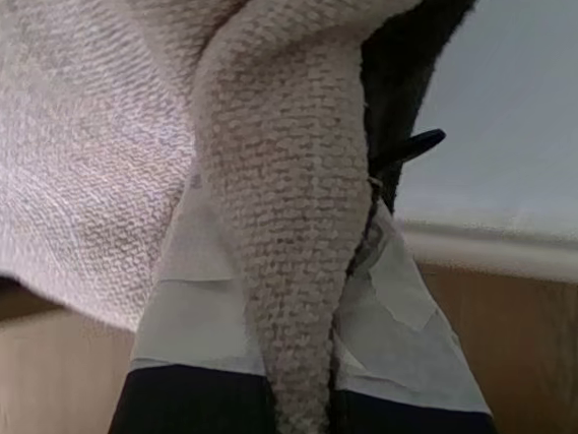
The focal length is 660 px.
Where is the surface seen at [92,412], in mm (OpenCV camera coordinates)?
(-337, 334, 1112)

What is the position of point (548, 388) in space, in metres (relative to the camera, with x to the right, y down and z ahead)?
(0.241, 0.161, 0.659)

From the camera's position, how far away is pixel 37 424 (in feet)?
4.009

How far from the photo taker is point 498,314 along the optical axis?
0.678 meters

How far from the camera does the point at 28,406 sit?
1.230 meters

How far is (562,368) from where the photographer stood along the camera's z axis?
2.134 feet

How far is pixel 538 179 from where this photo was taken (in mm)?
575

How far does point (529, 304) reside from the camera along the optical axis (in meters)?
0.659

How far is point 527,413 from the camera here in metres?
0.671

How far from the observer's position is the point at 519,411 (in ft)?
2.216

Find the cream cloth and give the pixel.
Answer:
[15, 21]
